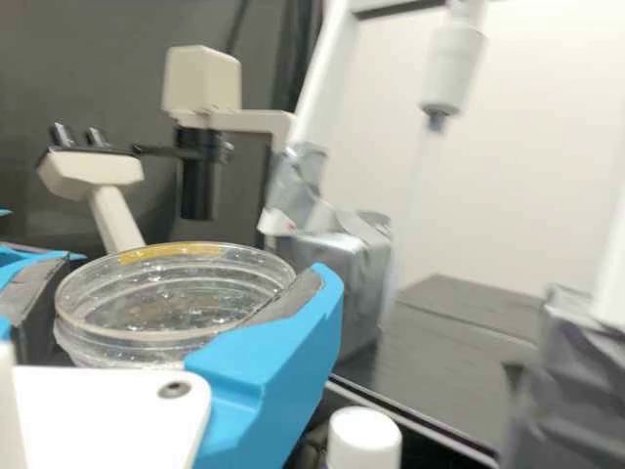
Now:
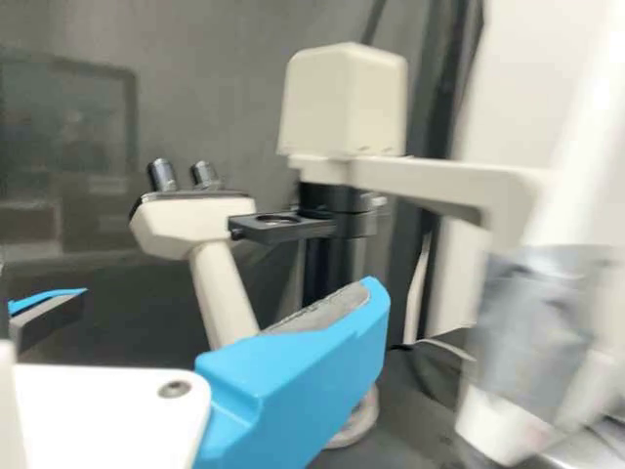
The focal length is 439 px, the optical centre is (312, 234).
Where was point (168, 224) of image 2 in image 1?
[73, 169]
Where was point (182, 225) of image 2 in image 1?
[83, 171]
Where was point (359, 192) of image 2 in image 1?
[215, 133]
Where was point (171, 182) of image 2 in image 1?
[72, 141]
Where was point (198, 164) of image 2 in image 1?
[92, 131]
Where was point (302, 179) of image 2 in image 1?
[179, 125]
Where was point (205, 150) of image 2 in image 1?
[91, 126]
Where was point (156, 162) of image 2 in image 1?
[58, 126]
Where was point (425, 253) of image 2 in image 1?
hidden
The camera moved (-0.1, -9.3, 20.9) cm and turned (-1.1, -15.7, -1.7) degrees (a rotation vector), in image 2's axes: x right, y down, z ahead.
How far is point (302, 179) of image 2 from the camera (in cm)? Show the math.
Match in image 1: (179, 125)
Lens distortion: small
With the camera's turn undone = (179, 125) rotated by (1.1, 15.7, 1.7) degrees = (306, 119)
Parallax in y = 119 - 179 = -60 px
Pixels from centre = 119 - 234 = -115 px
Depth = (focal length * move down - pixels from centre * move ahead) / parallax = (439 * (-9.3) - (-115) * 20.9) / (-60) = (-4082.7 - (-2403.5)) / (-60) = -1679.2 / (-60) = 28.0 cm
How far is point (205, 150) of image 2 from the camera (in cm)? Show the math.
Match in image 1: (91, 126)
Lens distortion: small
With the camera's turn undone = (91, 126) rotated by (1.1, 15.7, 1.7) degrees = (229, 123)
Parallax in y = 123 - 150 = -27 px
Pixels from centre = 123 - 234 = -111 px
Depth = (focal length * move down - pixels from centre * move ahead) / parallax = (439 * (-9.3) - (-111) * 20.9) / (-27) = (-4082.7 - (-2319.9)) / (-27) = -1762.8 / (-27) = 65.3 cm
